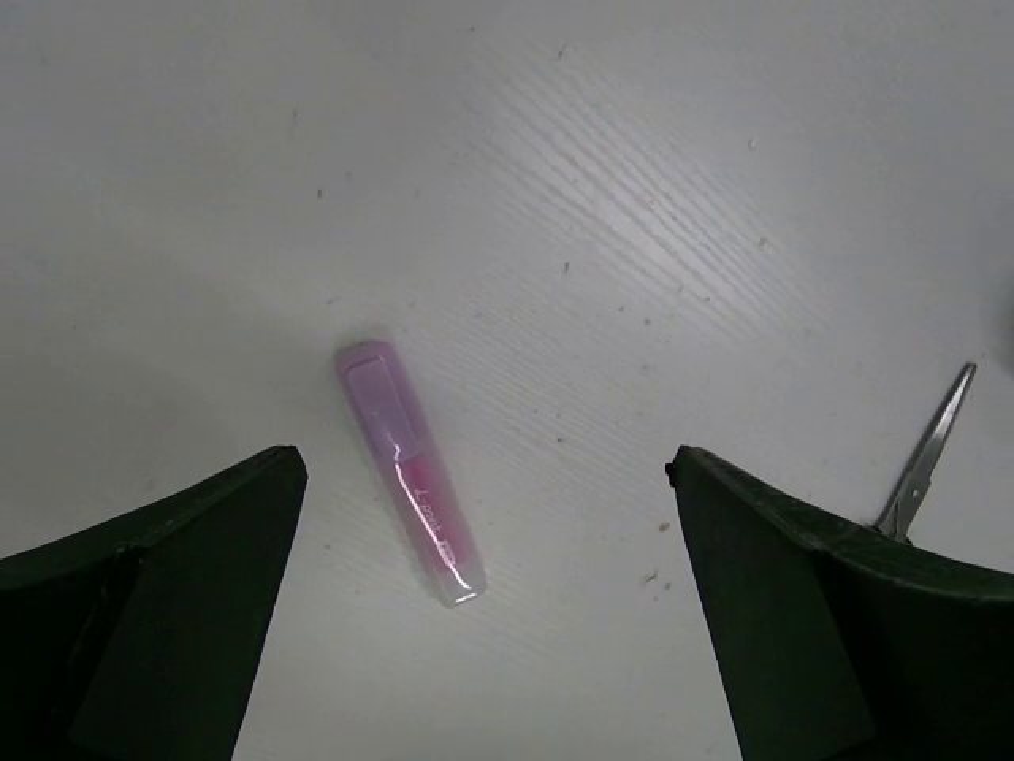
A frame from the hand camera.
To set a cup down as far from the scissors as possible, which side of the image should it go on, right or left? -> left
Would cropping away the right half of the photo leave the scissors in it? -> no
